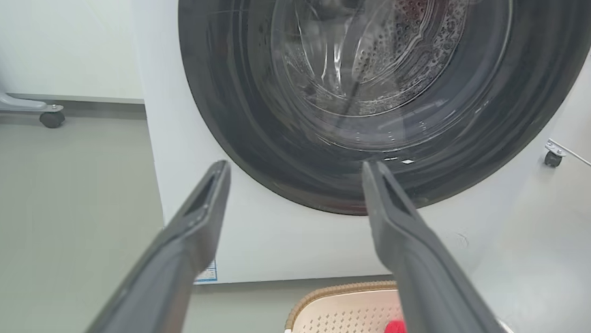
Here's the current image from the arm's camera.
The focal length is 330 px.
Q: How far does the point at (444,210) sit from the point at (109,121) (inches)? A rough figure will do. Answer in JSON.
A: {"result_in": 40}
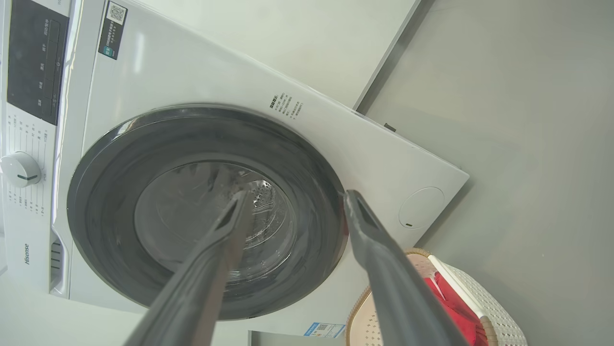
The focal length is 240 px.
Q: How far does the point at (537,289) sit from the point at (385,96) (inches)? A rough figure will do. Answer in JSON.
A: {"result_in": 34}
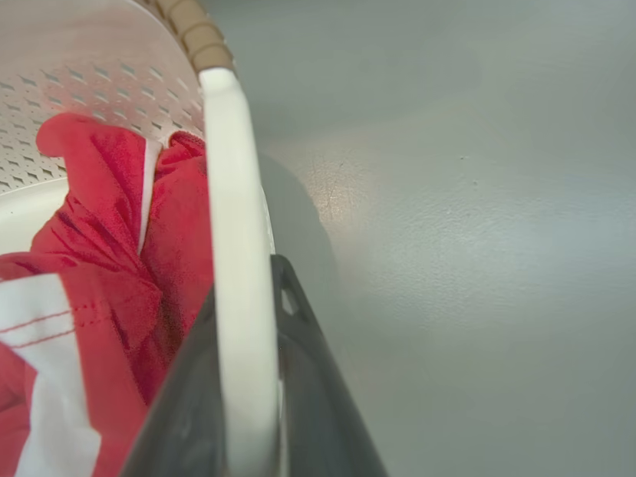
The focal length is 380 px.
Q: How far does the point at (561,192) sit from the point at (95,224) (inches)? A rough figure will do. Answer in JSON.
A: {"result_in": 9}
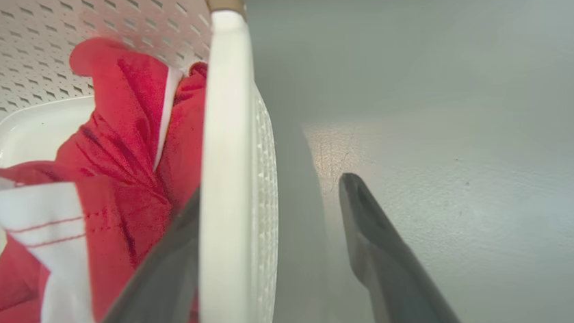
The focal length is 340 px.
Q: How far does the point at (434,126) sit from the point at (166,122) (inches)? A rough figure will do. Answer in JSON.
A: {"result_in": 6}
